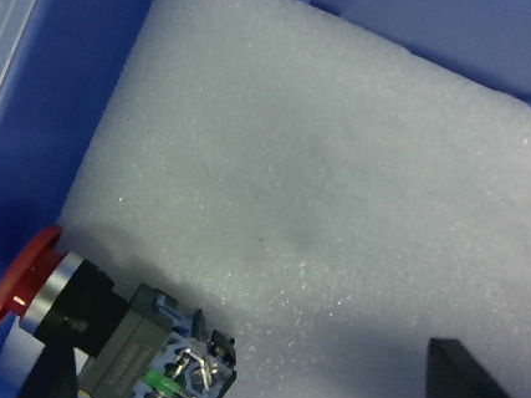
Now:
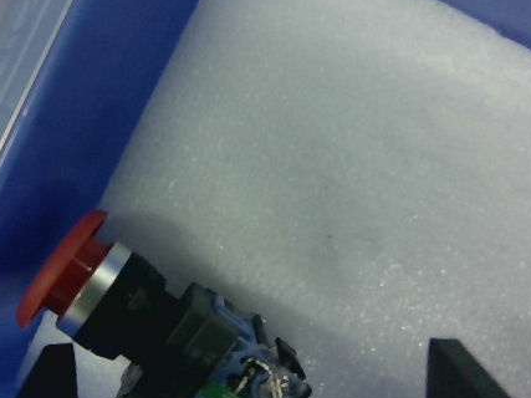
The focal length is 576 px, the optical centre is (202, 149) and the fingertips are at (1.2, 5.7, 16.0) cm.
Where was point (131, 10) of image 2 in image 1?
[71, 51]
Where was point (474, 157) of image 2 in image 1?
[390, 165]
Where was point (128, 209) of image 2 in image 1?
[84, 221]
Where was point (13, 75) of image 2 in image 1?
out of view
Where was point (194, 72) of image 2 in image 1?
[137, 98]
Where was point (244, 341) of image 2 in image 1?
[177, 335]
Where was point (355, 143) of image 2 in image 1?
[282, 156]
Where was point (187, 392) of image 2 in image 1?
[129, 379]
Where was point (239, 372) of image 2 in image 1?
[174, 361]
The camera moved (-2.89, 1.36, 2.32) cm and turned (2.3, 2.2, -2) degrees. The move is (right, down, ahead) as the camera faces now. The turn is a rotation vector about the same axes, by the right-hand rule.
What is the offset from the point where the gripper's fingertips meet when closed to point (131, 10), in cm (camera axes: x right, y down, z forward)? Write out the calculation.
Match in image 1: (71, 51)
Lens distortion: small
Corrected for the turn = (71, 51) rotated by (-2.3, -2.2, 2) degrees = (52, 69)
Shift in x = 52 - 131 = -79 px
Pixels from centre = 52 - 202 = -150 px
Depth = (focal length · move right - pixels from centre · move ahead) / shift = (576 · (-2.89) - (-150) · 2.32) / (-79) = (-1664.64 - (-348)) / (-79) = -1316.64 / (-79) = 16.7 cm
Right of the camera = (x - centre x) · depth / focal length = (131 - 202) · 16.7 / 576 = -2.1 cm
Down from the camera = (y - centre y) · depth / focal length = (10 - 149) · 16.7 / 576 = -4.0 cm
From the fingertips = (right, down, depth) - fingertips = (-2.1, -4.0, 16.7) - (1.2, 5.7, 16.0) = (-3.3, -9.7, 0.7) cm
Would closing now pinch that exact spot? no
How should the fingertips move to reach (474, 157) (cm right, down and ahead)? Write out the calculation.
Match in image 1: (390, 165)
Lens distortion: small
Corrected for the turn = (390, 165) rotated by (-2.3, -2.2, 2) degrees = (365, 194)
Shift in x = 365 - 474 = -109 px
Pixels from centre = 365 - 202 = 163 px
Depth = (focal length · move right - pixels from centre · move ahead) / shift = (576 · (-2.89) - 163 · 2.32) / (-109) = (-1664.64 - 378.16) / (-109) = -2042.8 / (-109) = 18.7 cm
Right of the camera = (x - centre x) · depth / focal length = (474 - 202) · 18.7 / 576 = 8.8 cm
Down from the camera = (y - centre y) · depth / focal length = (157 - 149) · 18.7 / 576 = 0.3 cm
From the fingertips = (right, down, depth) - fingertips = (8.8, 0.3, 18.7) - (1.2, 5.7, 16.0) = (7.6, -5.4, 2.7) cm
Would closing now pinch that exact spot? no
